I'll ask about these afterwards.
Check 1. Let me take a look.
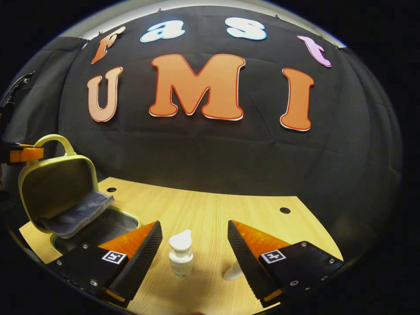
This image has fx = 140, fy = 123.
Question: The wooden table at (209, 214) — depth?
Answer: 0.490 metres

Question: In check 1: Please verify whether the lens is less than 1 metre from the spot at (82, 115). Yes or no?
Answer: yes

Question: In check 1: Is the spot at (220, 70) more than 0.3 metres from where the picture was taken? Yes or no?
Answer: yes

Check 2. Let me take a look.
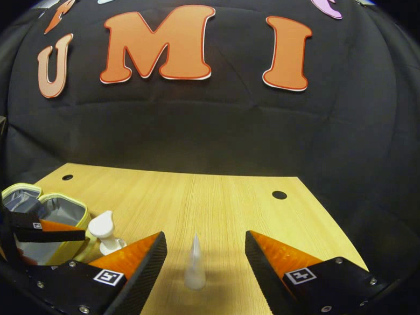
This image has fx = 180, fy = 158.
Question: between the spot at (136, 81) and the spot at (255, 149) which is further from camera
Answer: the spot at (255, 149)

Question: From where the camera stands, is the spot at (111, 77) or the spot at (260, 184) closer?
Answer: the spot at (111, 77)

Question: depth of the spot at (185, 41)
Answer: 0.389 metres

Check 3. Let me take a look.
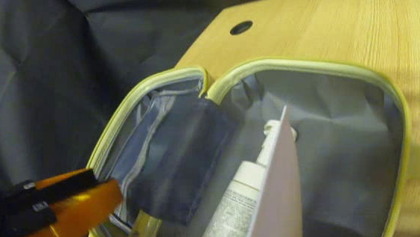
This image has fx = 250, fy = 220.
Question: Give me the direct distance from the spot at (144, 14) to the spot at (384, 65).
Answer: 0.625 metres

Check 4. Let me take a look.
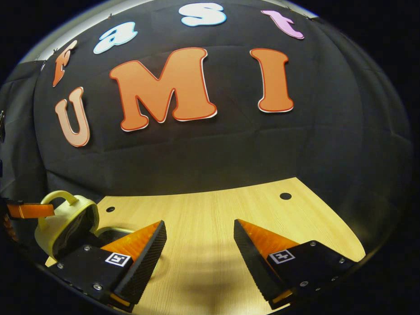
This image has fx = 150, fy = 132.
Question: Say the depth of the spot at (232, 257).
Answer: 0.324 metres

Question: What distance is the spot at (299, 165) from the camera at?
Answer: 0.625 metres

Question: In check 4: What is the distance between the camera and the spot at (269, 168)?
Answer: 0.621 metres

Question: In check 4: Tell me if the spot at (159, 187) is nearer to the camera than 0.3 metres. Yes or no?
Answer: no

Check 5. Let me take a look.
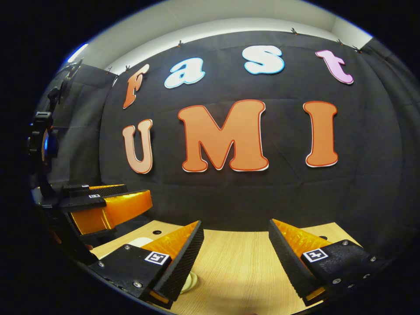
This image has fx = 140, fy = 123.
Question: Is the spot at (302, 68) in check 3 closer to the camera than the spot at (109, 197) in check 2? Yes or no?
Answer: yes

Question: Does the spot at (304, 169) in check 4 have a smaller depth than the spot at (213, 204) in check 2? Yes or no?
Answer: no

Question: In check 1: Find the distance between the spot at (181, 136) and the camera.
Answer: 0.539 metres

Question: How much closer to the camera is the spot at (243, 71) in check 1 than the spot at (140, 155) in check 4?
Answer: 0.116 metres

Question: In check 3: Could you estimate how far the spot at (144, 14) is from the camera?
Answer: 0.622 metres

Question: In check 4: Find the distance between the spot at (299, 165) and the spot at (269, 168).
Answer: 0.176 metres

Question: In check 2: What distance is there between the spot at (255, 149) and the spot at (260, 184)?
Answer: 0.145 metres

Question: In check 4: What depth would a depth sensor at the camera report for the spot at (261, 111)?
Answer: 0.489 metres

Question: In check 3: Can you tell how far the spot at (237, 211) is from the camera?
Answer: 0.195 metres

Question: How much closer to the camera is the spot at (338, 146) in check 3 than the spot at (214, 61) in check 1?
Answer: 0.200 metres

